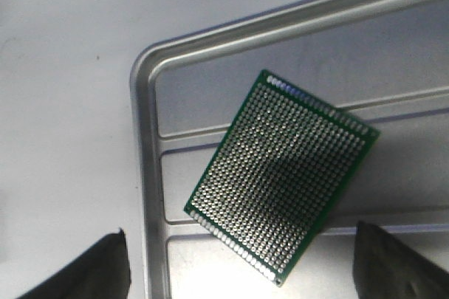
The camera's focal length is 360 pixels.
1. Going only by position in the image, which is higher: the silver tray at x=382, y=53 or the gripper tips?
The silver tray at x=382, y=53 is higher in the image.
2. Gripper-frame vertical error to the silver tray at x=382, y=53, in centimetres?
The up/down offset of the silver tray at x=382, y=53 from the tool axis, in the gripper's frame, is 5.7 cm up.
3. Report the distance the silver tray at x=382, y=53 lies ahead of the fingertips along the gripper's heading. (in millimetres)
Still 62 mm.
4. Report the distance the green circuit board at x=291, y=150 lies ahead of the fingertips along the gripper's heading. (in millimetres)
Still 59 mm.
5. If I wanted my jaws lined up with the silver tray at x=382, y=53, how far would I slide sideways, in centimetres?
Roughly 5.9 cm right for the silver tray at x=382, y=53.
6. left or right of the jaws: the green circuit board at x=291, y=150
It's right for the green circuit board at x=291, y=150.
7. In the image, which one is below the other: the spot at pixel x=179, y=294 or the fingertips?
In the image, the spot at pixel x=179, y=294 is below the fingertips.
